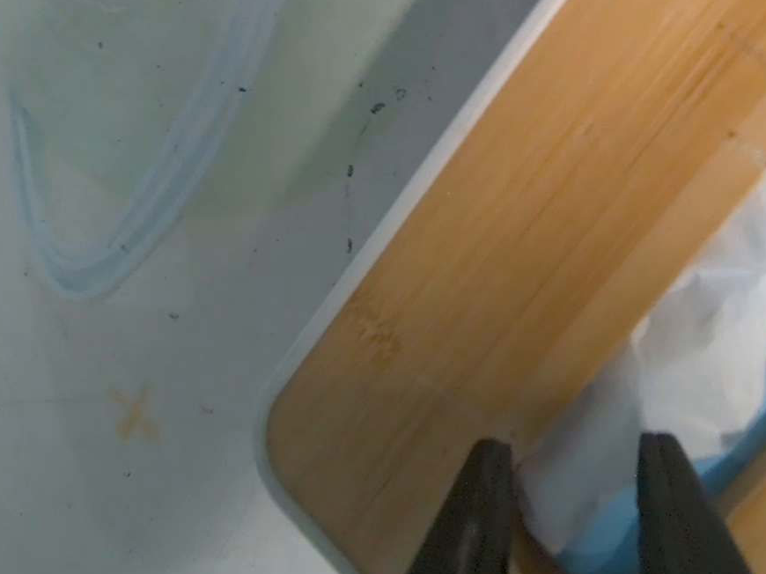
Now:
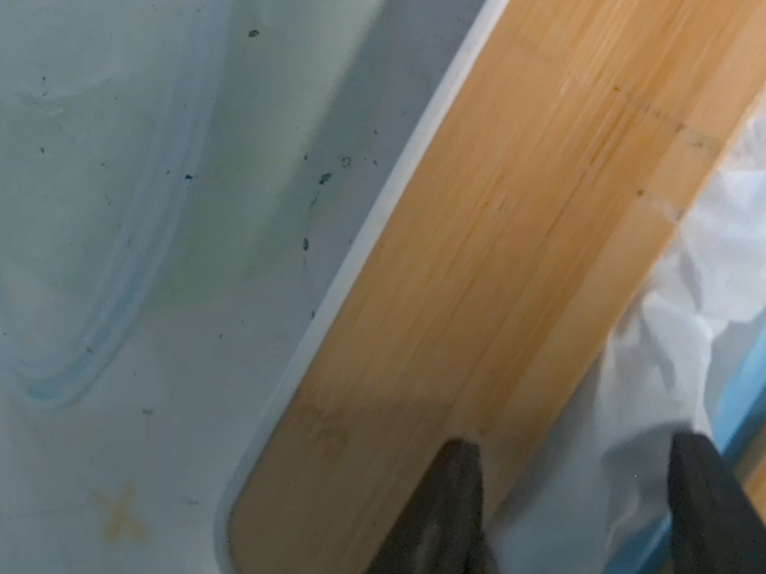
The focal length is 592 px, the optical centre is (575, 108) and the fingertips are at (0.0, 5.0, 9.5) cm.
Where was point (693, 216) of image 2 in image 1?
out of view
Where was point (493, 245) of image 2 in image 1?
[573, 170]
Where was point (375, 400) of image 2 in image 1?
[432, 312]
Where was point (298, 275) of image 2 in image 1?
[339, 201]
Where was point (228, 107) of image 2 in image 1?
[289, 26]
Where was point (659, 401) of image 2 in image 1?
[709, 356]
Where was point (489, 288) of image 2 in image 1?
[562, 213]
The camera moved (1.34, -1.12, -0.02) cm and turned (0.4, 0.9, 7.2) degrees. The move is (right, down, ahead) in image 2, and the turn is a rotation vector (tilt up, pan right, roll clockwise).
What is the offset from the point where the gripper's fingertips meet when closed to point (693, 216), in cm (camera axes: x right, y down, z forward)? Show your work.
Same point in image 1: out of view, so can't triangulate
Depth by eye ≈ 9.6 cm
Right of the camera ≈ 1.9 cm
Down from the camera ≈ 1.6 cm
Offset = (right, down, depth) - fingertips = (1.9, 1.6, 9.6) - (0.0, 5.0, 9.5) = (1.9, -3.4, 0.1) cm
If I closed now, would that point be between the fingertips? no
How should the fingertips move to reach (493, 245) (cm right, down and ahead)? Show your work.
Same point in image 1: (573, 170)
Lens distortion: small
Corrected for the turn = (573, 170) rotated by (-0.4, -0.9, -7.2) degrees = (572, 175)
Parallax in x = 572 - 493 = 79 px
Pixels from centre = 572 - 575 = -3 px
Depth = (focal length * move right - pixels from centre * move ahead) / parallax = (592 * 1.34 - (-3) * (-0.02)) / 79 = (793.28 - 0.06) / 79 = 793.22 / 79 = 10.0 cm
Right of the camera ≈ -1.4 cm
Down from the camera ≈ 2.1 cm
Offset = (right, down, depth) - fingertips = (-1.4, 2.1, 10.0) - (0.0, 5.0, 9.5) = (-1.4, -2.9, 0.5) cm
If I closed now, would that point be between the fingertips? no
